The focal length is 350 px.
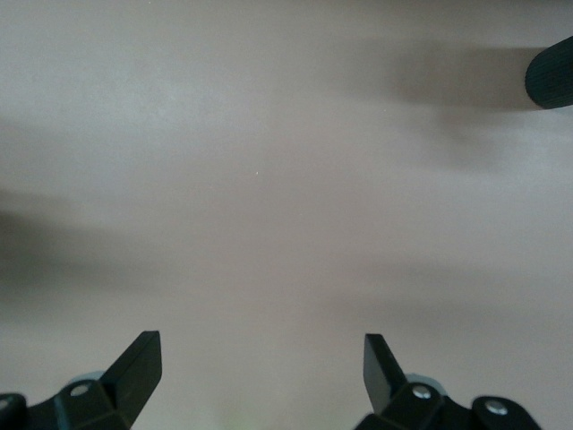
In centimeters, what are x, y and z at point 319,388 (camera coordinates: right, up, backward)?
(5.7, -32.3, -64.7)

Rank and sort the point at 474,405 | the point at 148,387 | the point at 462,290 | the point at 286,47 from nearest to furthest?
the point at 474,405
the point at 148,387
the point at 286,47
the point at 462,290

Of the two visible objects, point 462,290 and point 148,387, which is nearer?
point 148,387

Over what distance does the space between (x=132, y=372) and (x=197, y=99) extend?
524 millimetres

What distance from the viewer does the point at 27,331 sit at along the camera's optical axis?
64.4 centimetres

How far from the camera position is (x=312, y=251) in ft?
1.99

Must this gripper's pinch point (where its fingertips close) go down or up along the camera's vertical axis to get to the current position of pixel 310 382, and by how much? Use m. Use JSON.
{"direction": "down", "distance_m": 0.250}

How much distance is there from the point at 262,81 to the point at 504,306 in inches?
22.68

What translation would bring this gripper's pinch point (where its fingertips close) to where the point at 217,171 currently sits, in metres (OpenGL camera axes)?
(-0.111, 0.136, -0.426)

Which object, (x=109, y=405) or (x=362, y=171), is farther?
(x=362, y=171)

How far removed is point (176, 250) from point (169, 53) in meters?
0.33

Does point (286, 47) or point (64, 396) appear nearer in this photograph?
point (64, 396)

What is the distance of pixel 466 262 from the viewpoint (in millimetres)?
603

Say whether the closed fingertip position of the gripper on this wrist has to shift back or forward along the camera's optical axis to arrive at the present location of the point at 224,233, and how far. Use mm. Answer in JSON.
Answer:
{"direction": "forward", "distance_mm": 442}

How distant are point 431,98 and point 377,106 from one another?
9.0cm

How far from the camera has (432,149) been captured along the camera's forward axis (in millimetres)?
575

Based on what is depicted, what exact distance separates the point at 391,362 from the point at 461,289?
1.857 ft

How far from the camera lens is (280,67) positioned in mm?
562

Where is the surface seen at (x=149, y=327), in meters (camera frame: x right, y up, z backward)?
(-0.256, -0.205, -0.637)

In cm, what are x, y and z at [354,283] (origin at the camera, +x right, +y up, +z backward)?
(11.6, -11.9, -61.4)

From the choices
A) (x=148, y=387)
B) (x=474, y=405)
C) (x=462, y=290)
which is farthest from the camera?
(x=462, y=290)

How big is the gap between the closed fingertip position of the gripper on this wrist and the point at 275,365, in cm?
52.5

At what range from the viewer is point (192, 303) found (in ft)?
2.06

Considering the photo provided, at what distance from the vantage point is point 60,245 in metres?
0.62

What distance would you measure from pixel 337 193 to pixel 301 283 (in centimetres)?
17.1

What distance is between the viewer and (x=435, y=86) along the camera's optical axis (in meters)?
0.56

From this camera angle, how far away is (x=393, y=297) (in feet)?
2.02
